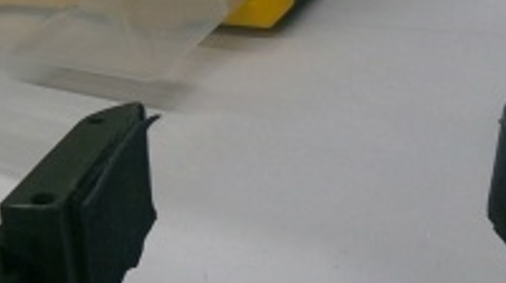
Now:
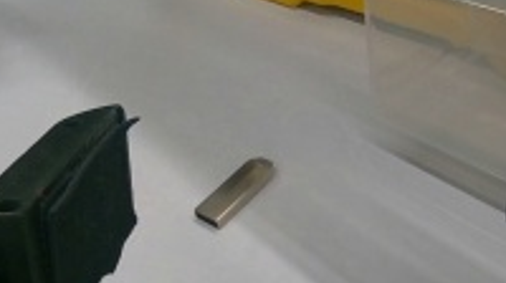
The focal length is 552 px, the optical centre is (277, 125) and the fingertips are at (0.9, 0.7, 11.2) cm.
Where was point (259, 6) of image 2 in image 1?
out of view
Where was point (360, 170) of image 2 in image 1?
[3, 96]
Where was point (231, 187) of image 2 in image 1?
out of view
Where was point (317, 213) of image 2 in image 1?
out of view
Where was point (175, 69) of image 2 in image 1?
out of view
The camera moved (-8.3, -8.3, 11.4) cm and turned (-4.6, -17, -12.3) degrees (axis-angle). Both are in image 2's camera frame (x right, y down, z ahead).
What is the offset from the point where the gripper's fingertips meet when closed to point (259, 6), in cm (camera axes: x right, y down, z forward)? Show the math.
Match in image 1: out of view, so can't triangulate
Depth ≈ 36.4 cm
Right of the camera = (x - centre x) × depth / focal length = (259 - 277) × 36.4 / 552 = -1.2 cm
Down from the camera = (y - centre y) × depth / focal length = (6 - 125) × 36.4 / 552 = -7.8 cm
Offset = (right, down, depth) - fingertips = (-1.2, -7.8, 36.4) - (0.9, 0.7, 11.2) = (-2.1, -8.5, 25.2) cm
Would closing now pinch that exact spot? no
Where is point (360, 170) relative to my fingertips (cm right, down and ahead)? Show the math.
Match in image 1: (3, 96)
Lens distortion: small
Corrected for the turn = (3, 96) rotated by (4.6, 17, 12.3) degrees = (198, 19)
Parallax in x = 198 - 360 = -162 px
Pixels from centre = 198 - 277 = -79 px
Depth = (focal length × move right - pixels from centre × move ahead) / parallax = (552 × (-8.3) - (-79) × 11.4) / (-162) = (-4581.6 - (-900.6)) / (-162) = -3681 / (-162) = 22.7 cm
Right of the camera = (x - centre x) × depth / focal length = (360 - 277) × 22.7 / 552 = 3.4 cm
Down from the camera = (y - centre y) × depth / focal length = (170 - 125) × 22.7 / 552 = 1.9 cm
Offset = (right, down, depth) - fingertips = (3.4, 1.9, 22.7) - (0.9, 0.7, 11.2) = (2.5, 1.2, 11.5) cm
Would closing now pinch that exact spot? no
